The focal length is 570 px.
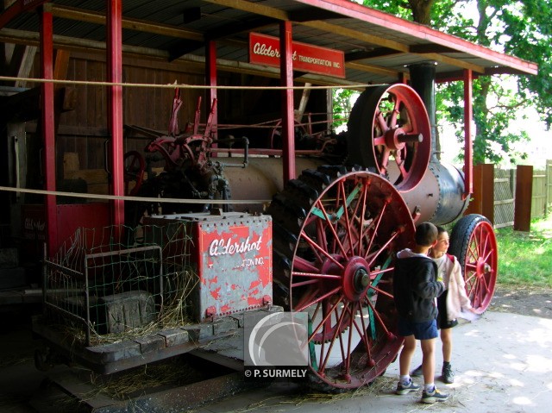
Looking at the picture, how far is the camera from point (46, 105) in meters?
4.66

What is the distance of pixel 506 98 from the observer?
18.6 meters

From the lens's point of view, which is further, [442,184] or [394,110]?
[442,184]

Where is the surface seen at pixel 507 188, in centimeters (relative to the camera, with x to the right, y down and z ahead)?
(590, -46, 1454)

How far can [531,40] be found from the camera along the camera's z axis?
1142cm

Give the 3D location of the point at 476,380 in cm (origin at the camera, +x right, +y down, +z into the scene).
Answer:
(160, 139, 455)

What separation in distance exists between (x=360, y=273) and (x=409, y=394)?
976 millimetres

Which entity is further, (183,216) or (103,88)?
(103,88)

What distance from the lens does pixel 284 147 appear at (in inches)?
202

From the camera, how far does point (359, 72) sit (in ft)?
28.1

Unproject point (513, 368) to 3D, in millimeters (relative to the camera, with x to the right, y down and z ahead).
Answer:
(1995, 1361, 4793)

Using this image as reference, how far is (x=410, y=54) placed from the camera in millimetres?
7121

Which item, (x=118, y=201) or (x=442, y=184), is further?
(x=442, y=184)

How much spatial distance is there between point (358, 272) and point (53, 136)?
2.71 metres

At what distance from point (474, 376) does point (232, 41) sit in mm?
4177

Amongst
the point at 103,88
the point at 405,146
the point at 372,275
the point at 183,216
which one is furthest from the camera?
the point at 103,88

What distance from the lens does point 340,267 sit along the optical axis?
448 cm

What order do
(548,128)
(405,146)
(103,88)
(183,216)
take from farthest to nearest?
(548,128), (103,88), (405,146), (183,216)

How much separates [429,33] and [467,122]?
2.08 meters

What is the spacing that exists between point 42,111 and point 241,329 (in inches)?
99.2

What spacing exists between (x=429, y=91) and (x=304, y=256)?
314cm

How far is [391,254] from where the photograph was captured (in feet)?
16.9

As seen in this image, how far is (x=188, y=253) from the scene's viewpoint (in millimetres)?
3521
